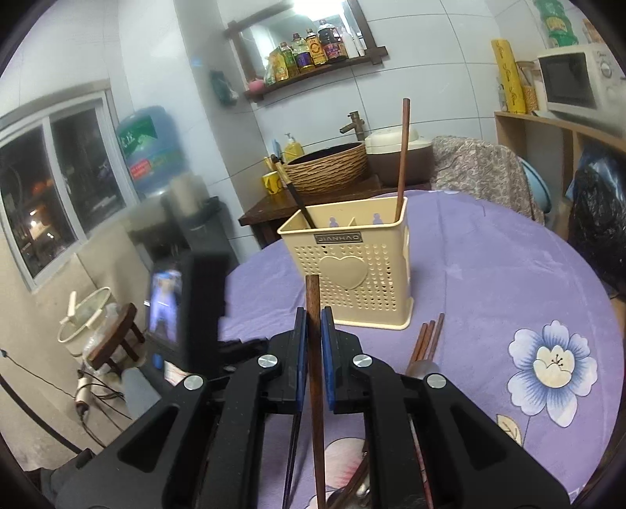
the spot at pixel column 301, row 90 z-depth (inches)	40.8
the spot at pixel column 307, row 82 depth (from camera) (inches)	39.6
which nearer the spot at pixel column 500, row 161 or the spot at pixel column 254, row 94	spot at pixel column 500, row 161
the spot at pixel column 193, row 174 camera depth (inches)	39.9
camera range to the spot at pixel column 119, row 200 (inches)	36.5
